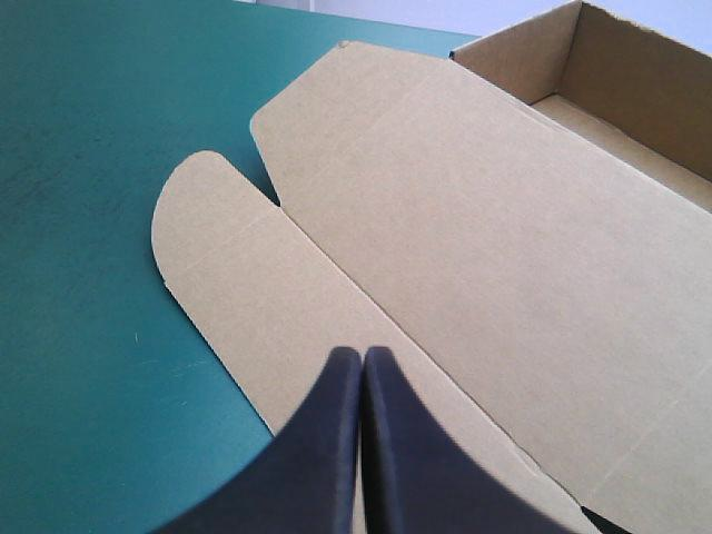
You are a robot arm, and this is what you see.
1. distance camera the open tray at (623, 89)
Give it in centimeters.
I'd estimate 53.0 centimeters.
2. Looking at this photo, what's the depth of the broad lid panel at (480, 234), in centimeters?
36.7 centimeters, roughly.
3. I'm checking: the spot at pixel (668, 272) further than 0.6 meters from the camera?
Nope.
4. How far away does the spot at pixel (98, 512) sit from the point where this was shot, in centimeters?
I'd estimate 28.6 centimeters.
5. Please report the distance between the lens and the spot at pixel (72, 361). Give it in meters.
Its depth is about 0.344 meters.
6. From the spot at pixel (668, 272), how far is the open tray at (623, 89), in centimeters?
Straight line: 27.4 centimeters.
